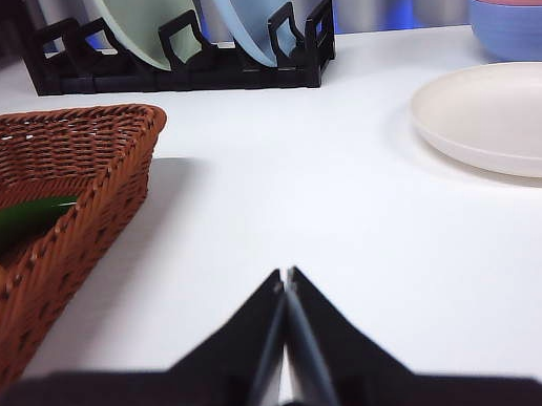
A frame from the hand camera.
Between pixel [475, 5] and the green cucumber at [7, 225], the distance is 492 millimeters.
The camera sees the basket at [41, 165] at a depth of 419 millimeters.
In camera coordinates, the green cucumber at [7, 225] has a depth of 323 millimeters.
